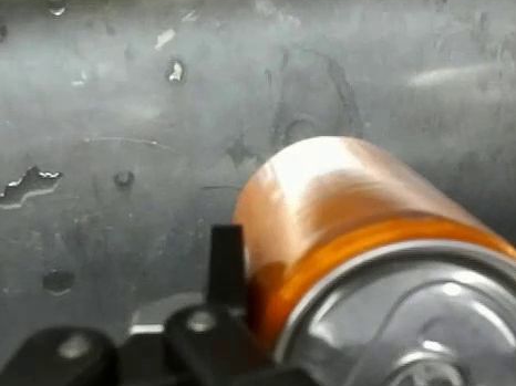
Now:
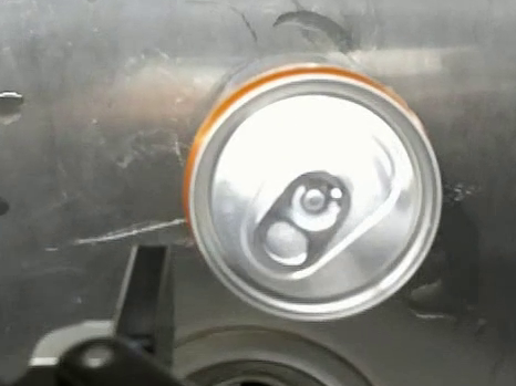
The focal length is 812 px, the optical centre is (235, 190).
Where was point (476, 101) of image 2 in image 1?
hidden
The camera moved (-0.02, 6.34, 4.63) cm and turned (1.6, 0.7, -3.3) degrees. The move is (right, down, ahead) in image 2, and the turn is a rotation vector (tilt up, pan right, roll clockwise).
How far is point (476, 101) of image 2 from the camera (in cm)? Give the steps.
Match in image 1: hidden, so can't triangulate
Depth: about 24.9 cm
